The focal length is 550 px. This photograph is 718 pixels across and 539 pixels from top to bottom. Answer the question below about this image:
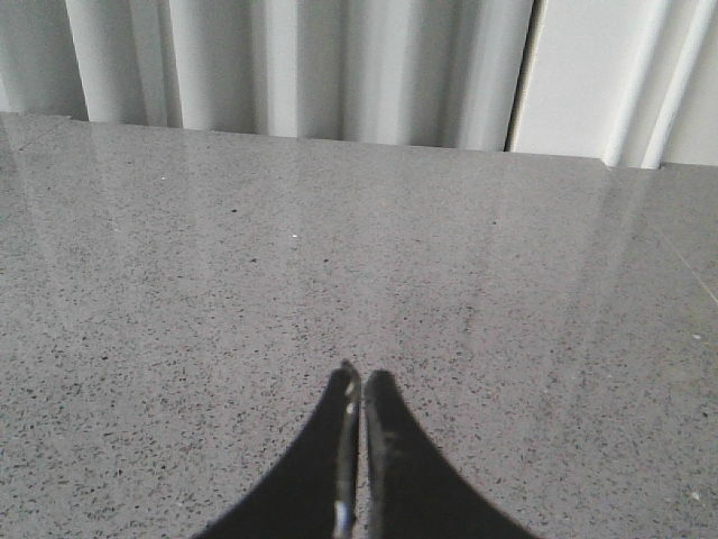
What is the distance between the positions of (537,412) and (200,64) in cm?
55.6

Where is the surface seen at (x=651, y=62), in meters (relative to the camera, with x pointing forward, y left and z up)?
(0.612, -0.318, 0.215)

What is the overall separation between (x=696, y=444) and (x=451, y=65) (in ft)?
1.64

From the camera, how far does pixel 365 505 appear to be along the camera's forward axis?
98 millimetres

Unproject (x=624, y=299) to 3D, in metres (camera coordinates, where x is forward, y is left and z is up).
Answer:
(0.439, -0.207, -0.033)

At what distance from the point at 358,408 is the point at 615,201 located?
1.887ft

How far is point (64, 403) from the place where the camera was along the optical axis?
31.7 cm

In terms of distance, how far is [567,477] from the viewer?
0.968 ft

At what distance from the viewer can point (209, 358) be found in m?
0.35

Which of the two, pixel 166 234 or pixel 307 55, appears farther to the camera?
pixel 307 55

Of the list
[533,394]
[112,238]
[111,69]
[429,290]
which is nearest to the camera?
[533,394]

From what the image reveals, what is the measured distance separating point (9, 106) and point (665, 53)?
0.80m

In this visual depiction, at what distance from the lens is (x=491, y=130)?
69.4 cm

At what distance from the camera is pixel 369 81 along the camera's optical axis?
0.68m

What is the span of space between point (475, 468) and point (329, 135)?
1.699ft

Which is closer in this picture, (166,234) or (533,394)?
(533,394)

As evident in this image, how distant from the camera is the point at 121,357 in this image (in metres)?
0.35

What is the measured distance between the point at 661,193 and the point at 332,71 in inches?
16.05

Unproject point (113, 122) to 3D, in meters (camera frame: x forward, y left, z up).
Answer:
(0.705, 0.318, 0.171)

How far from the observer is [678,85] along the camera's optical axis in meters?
0.62

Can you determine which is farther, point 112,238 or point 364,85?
point 364,85

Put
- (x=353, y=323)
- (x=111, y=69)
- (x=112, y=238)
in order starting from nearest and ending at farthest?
1. (x=353, y=323)
2. (x=112, y=238)
3. (x=111, y=69)

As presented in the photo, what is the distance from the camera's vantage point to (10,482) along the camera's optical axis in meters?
0.27
